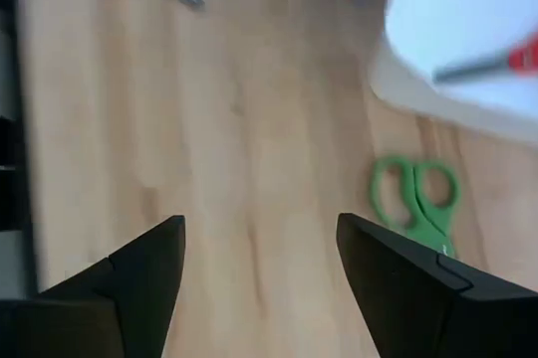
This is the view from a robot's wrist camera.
Sliding the green scissors located at (426, 230) over to the red scissors located at (533, 58) would move it in the image in this vertical direction: up.
For the green scissors located at (426, 230) to get to the red scissors located at (533, 58), it must be dragged across the image to the right.
